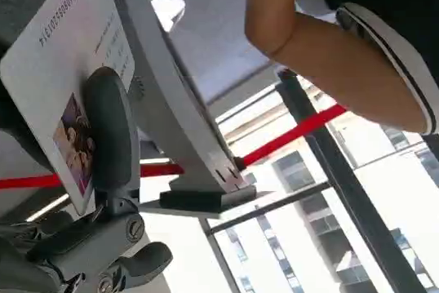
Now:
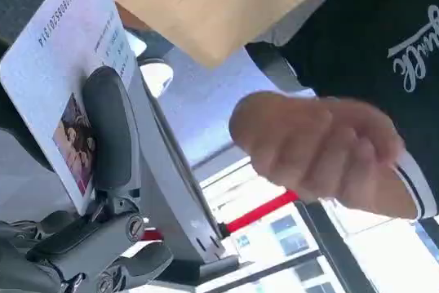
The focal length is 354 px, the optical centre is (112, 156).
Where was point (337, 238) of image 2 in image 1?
[346, 170]
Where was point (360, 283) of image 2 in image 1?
[364, 213]
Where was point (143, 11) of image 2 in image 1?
out of view
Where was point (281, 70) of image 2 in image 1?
out of view
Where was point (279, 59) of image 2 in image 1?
out of view
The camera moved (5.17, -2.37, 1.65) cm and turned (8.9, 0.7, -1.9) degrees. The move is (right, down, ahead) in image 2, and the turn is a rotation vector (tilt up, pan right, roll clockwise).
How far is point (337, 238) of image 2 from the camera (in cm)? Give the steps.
Match in image 1: (346, 170)
Lens distortion: small
With the camera's turn undone = (346, 170) rotated by (-8.9, -0.7, 1.9) degrees = (343, 233)
Parallax in x = 343 - 337 = 6 px, too small to triangulate
Depth ≈ 293.2 cm
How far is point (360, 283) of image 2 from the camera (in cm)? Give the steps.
Match in image 1: (364, 213)
Lens distortion: small
With the camera's turn undone = (364, 213) rotated by (-8.9, -0.7, 1.9) degrees = (364, 279)
Parallax in x = 364 - 360 = 4 px, too small to triangulate
Depth ≈ 277.5 cm
